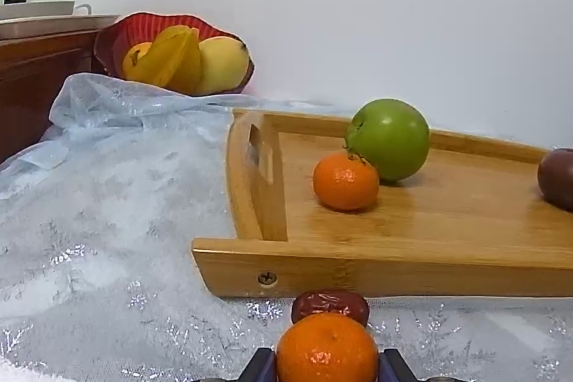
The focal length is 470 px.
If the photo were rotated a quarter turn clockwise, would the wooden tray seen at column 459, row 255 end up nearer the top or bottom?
Bottom
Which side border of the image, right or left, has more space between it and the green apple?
Left
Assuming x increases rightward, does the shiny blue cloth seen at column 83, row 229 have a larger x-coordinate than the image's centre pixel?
No
